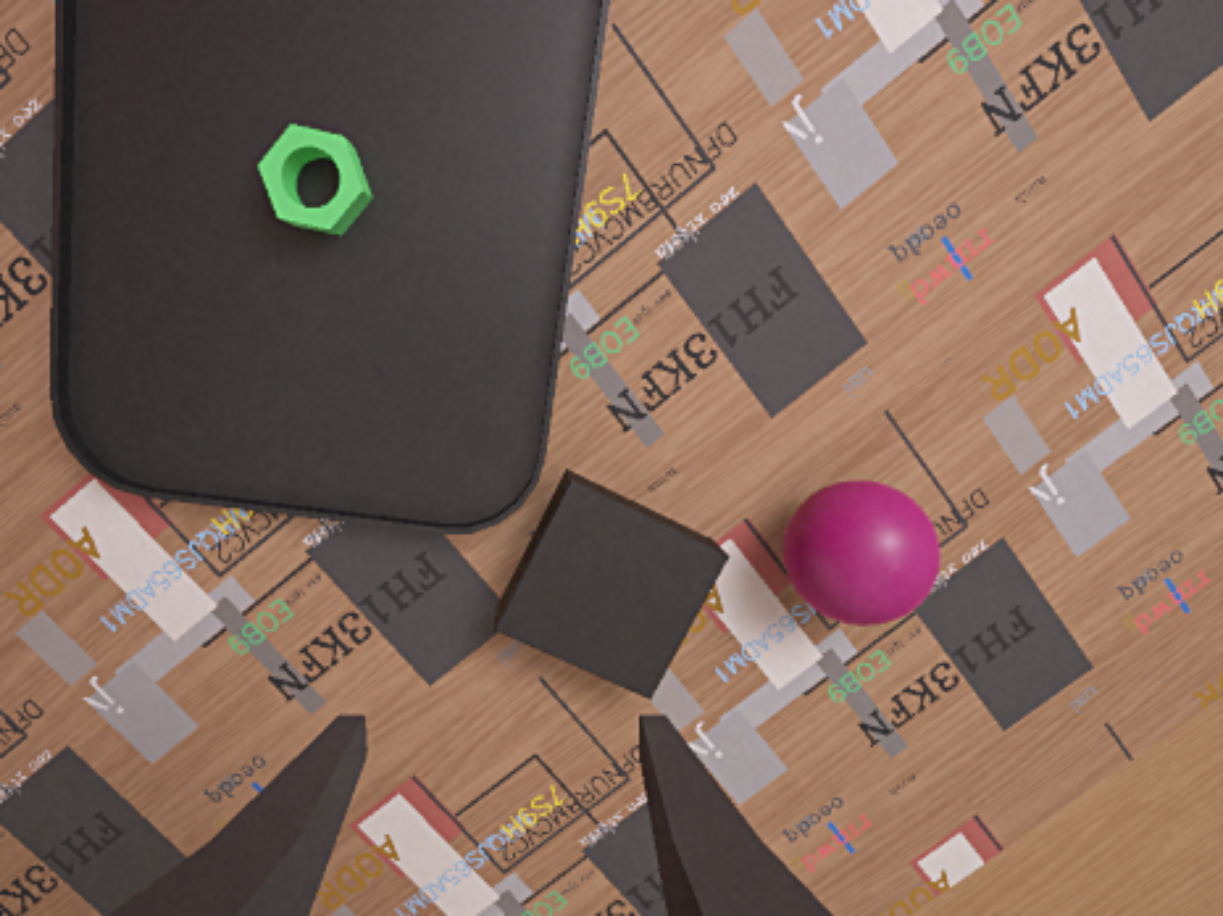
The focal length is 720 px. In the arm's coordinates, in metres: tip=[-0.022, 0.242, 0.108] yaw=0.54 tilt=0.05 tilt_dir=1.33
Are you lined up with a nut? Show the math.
Nut: pixel (290, 167)
Going straight down, the gripper lands at: (513, 542)
Error right in the picture ≈ -0.078 m
Error up in the picture ≈ 0.146 m
Picture right, in the arm's axes = (cos(yaw), sin(yaw)) = (cos(0.54), sin(0.54)) = (0.858, 0.514)
Picture up, in the arm's axes = (-sin(yaw), cos(yaw)) = (-0.514, 0.858)
Move = error right × picture right + error up × picture up = -0.078 × (0.858, 0.514) + 0.146 × (-0.514, 0.858) = (-0.142, 0.085) m
New position = tip + move = (-0.022, 0.242) + (-0.142, 0.085) = (-0.164, 0.327) m
Length of the move = √((-0.142)² + 0.085²) = 0.165 m
Lined up (within 0.02 m)? 0.165 ≥ 0.02, so no
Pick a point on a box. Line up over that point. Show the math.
Box: pixel (608, 585)
Going straight down, the gripper lands at: (513, 542)
Error right in the picture ≈ 0.039 m
Error up in the picture ≈ -0.011 m
Picture right, in the arm's axes = (cos(yaw), sin(yaw)) = (cos(0.54), sin(0.54)) = (0.858, 0.514)
Picture up, in the arm's axes = (-sin(yaw), cos(yaw)) = (-0.514, 0.858)
Move = error right × picture right + error up × picture up = 0.039 × (0.858, 0.514) + (-0.011) × (-0.514, 0.858) = (0.039, 0.011) m
New position = tip + move = (-0.022, 0.242) + (0.039, 0.011) = (0.017, 0.253) m
Length of the move = √(0.039² + 0.011²) = 0.041 m
Lined up before moving (within 0.02 m)? 0.041 ≥ 0.02, so no
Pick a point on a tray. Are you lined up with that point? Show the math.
Tray: pixel (303, 322)
Going straight down, the gripper lands at: (513, 542)
Error right in the picture ≈ -0.080 m
Error up in the picture ≈ 0.091 m
Picture right, in the arm's axes = (cos(yaw), sin(yaw)) = (cos(0.54), sin(0.54)) = (0.858, 0.514)
Picture up, in the arm's axes = (-sin(yaw), cos(yaw)) = (-0.514, 0.858)
Move = error right × picture right + error up × picture up = -0.080 × (0.858, 0.514) + 0.091 × (-0.514, 0.858) = (-0.115, 0.037) m
New position = tip + move = (-0.022, 0.242) + (-0.115, 0.037) = (-0.137, 0.279) m
Length of the move = √((-0.115)² + 0.037²) = 0.121 m
Lined up (within 0.02 m)? 0.121 ≥ 0.02, so no
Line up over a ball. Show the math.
Ball: pixel (861, 554)
Going straight down, the gripper lands at: (513, 542)
Error right in the picture ≈ 0.125 m
Error up in the picture ≈ 0.009 m
Picture right, in the arm's axes = (cos(yaw), sin(yaw)) = (cos(0.54), sin(0.54)) = (0.858, 0.514)
Picture up, in the arm's axes = (-sin(yaw), cos(yaw)) = (-0.514, 0.858)
Move = error right × picture right + error up × picture up = 0.125 × (0.858, 0.514) + 0.009 × (-0.514, 0.858) = (0.103, 0.072) m
New position = tip + move = (-0.022, 0.242) + (0.103, 0.072) = (0.081, 0.314) m
Length of the move = √(0.103² + 0.072²) = 0.126 m
Lined up before moving (within 0.02 m)? 0.126 ≥ 0.02, so no
